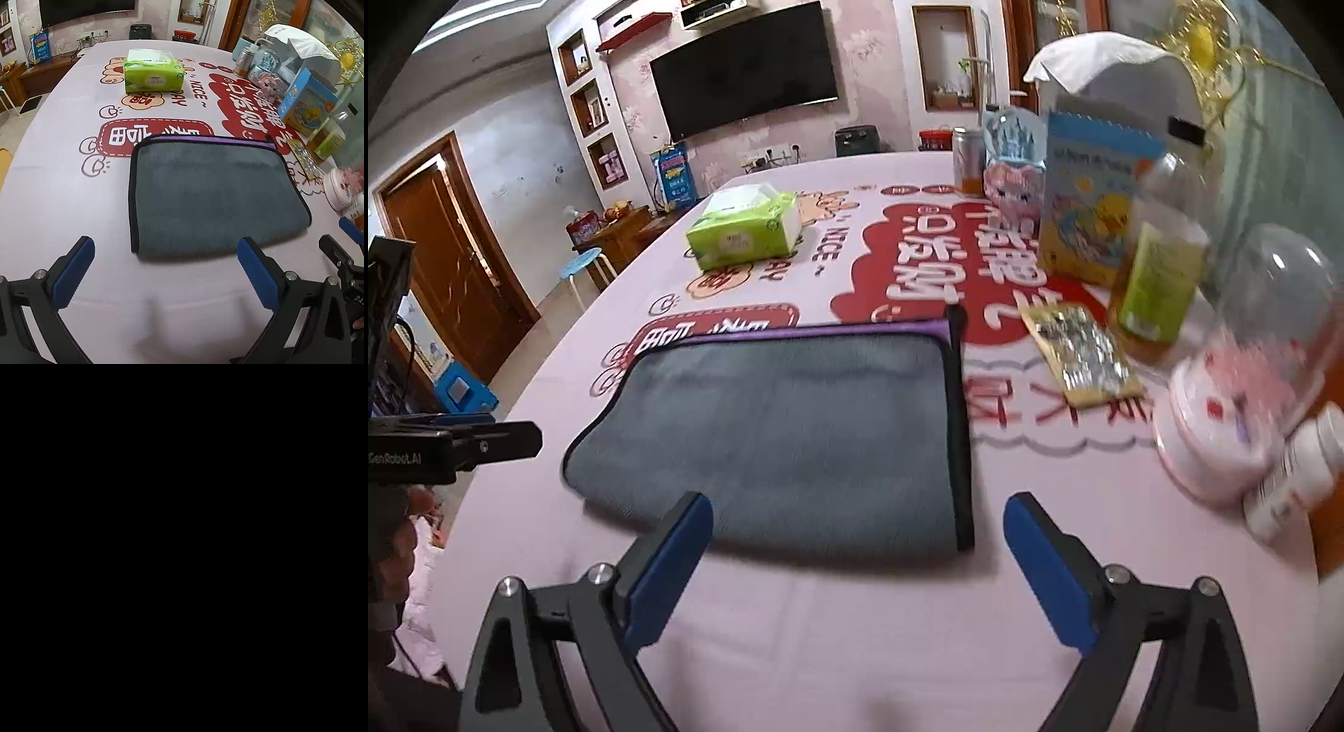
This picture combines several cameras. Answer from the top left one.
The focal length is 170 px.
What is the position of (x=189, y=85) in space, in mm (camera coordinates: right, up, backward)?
(26, 255, -404)

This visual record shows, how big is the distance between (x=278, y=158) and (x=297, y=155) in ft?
0.304

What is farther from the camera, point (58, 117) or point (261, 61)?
point (261, 61)

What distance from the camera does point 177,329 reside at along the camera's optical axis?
0.509 ft

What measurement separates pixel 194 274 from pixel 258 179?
0.600ft

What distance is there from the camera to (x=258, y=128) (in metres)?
0.368

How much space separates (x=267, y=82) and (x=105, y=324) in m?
0.656

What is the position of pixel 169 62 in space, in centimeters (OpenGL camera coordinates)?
(-2.1, 27.9, -33.2)

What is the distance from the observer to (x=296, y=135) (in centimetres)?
40.8

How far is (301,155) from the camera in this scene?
35.0 cm

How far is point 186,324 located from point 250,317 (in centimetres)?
9.5

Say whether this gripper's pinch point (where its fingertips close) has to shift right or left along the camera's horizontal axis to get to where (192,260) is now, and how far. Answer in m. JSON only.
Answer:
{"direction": "right", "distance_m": 0.028}

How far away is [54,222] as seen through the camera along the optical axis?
18.7cm

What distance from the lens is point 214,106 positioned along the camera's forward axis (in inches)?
14.64

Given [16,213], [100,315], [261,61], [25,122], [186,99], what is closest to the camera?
[100,315]

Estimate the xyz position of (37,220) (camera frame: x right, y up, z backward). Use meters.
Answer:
(-0.209, -0.055, -0.181)

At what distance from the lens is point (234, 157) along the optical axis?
289 millimetres

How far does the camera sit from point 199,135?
307mm

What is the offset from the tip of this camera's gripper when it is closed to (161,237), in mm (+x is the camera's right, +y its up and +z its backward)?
(-8, -21, -54)

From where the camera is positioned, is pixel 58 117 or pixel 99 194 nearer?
pixel 99 194

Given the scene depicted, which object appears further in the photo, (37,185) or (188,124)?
(188,124)

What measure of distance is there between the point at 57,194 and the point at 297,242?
40.6 centimetres

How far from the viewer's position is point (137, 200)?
203 millimetres

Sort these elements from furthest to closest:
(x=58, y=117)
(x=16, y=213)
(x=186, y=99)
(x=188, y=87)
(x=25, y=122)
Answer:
(x=25, y=122), (x=188, y=87), (x=186, y=99), (x=58, y=117), (x=16, y=213)

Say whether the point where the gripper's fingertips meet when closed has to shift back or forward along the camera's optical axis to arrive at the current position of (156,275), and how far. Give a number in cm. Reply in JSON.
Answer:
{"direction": "forward", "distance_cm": 5.8}

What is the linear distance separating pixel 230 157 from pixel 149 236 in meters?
0.190

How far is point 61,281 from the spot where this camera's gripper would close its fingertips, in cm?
8.4
